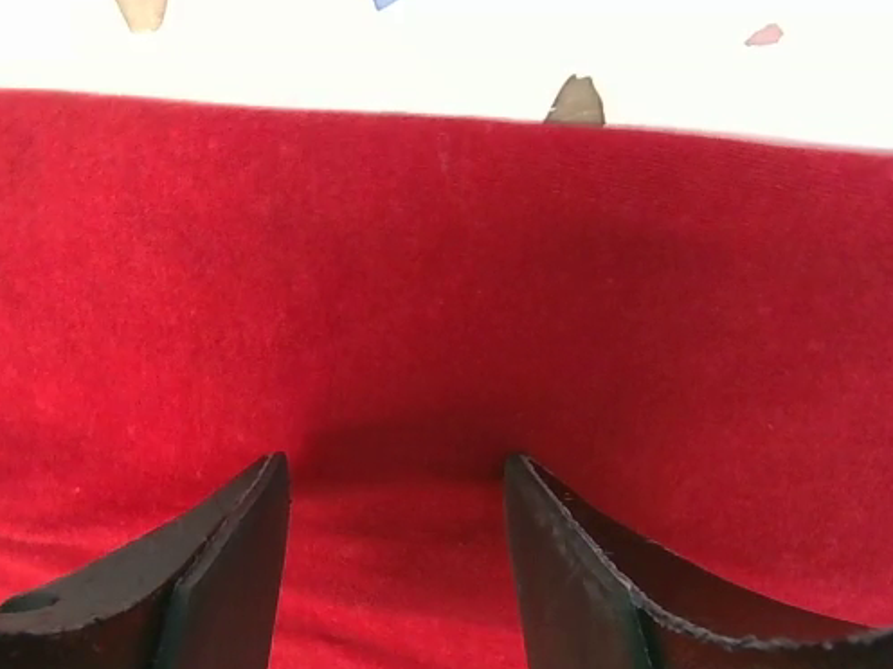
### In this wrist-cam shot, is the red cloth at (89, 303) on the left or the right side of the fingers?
Relative to the end effector, the red cloth at (89, 303) falls on the left.

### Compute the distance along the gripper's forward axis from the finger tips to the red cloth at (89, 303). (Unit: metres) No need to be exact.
Along the gripper's pointing direction, the red cloth at (89, 303) lies ahead of the fingertips by 0.03 m.

